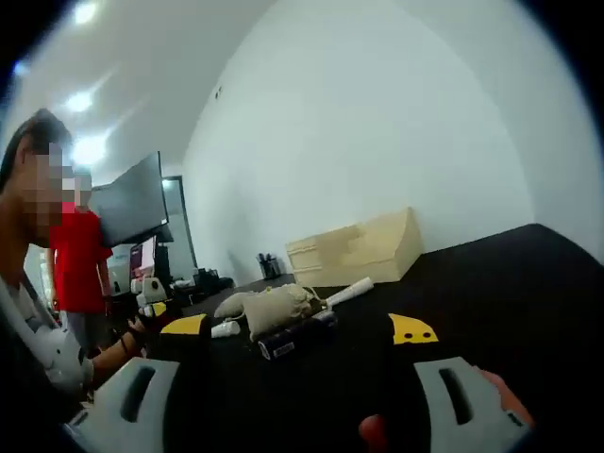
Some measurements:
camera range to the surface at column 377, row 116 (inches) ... 21.5
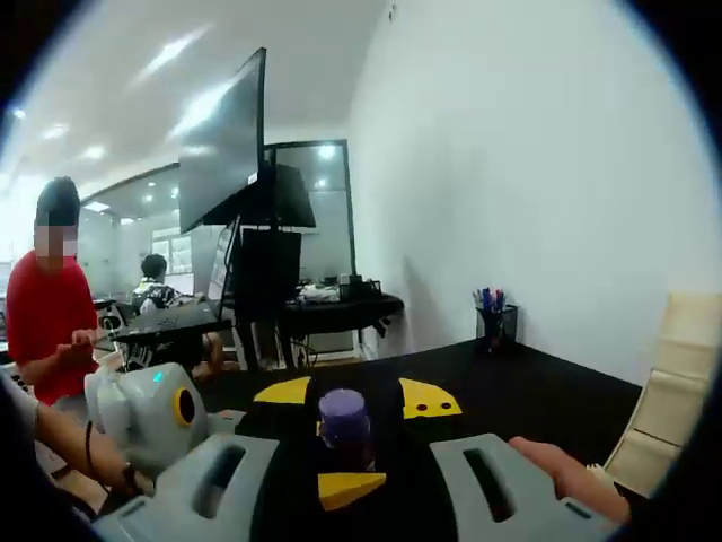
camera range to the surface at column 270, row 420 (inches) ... 2.6
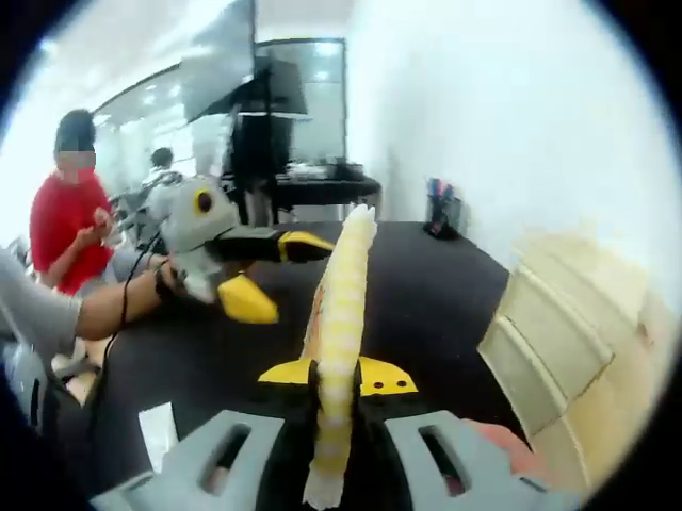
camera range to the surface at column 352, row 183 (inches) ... 47.3
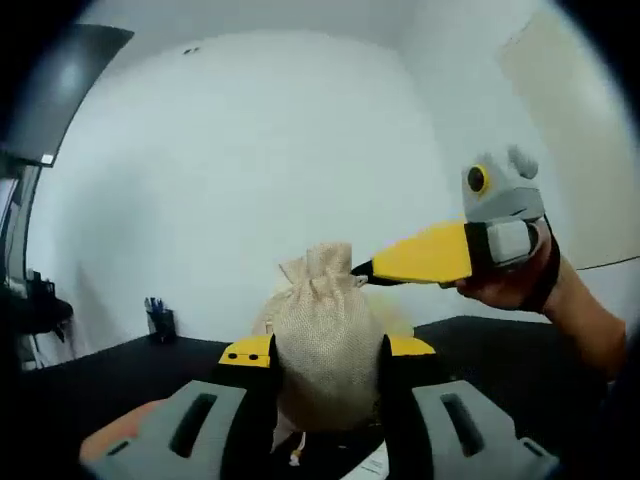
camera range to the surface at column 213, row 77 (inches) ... 28.3
